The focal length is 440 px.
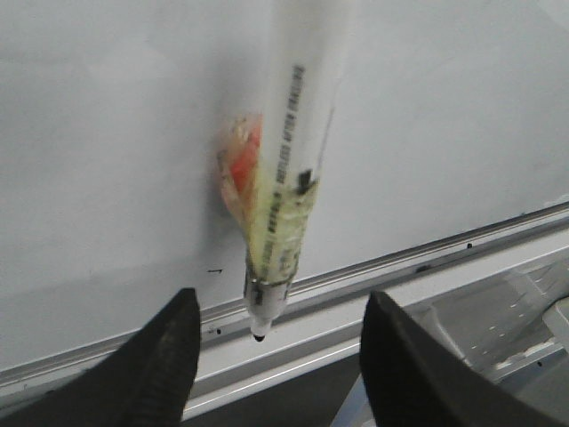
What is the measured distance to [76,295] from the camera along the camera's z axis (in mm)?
139

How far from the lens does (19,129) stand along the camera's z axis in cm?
9.4

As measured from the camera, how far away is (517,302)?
40.3cm

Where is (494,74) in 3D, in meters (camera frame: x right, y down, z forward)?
(0.069, -0.040, 0.145)

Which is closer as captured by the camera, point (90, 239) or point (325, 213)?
point (90, 239)

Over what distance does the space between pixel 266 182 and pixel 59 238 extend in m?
0.06

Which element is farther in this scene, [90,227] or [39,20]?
[90,227]

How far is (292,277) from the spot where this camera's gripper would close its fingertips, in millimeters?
17

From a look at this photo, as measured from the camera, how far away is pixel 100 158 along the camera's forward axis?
107 millimetres

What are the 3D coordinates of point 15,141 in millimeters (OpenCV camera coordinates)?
(-58, -12, 95)

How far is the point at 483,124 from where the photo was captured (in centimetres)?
16.3

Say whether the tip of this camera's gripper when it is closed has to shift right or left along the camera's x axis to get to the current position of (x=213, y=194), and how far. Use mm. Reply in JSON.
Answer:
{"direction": "left", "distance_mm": 21}

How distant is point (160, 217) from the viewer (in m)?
0.13

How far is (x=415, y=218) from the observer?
7.63 inches

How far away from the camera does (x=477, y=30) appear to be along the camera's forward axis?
0.13m

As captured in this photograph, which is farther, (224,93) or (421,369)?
(224,93)

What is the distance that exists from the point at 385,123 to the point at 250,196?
0.05 m

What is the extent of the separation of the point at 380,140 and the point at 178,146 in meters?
0.07

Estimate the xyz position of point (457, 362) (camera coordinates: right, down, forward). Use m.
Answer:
(0.032, 0.031, 0.082)

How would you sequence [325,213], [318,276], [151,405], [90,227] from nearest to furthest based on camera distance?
[151,405], [90,227], [325,213], [318,276]

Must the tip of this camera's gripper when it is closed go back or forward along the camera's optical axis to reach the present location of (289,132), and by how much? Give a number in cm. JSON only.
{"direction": "back", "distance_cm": 2.0}

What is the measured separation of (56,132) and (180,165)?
0.101 feet

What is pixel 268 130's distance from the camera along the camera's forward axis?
0.10 m

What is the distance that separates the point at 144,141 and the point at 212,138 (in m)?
0.02

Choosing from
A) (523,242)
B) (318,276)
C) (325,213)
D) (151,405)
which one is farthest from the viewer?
(523,242)

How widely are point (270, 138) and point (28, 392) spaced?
13.7 cm

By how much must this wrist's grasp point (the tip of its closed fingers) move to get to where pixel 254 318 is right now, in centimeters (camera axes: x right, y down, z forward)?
(-0.9, 0.7, 2.6)
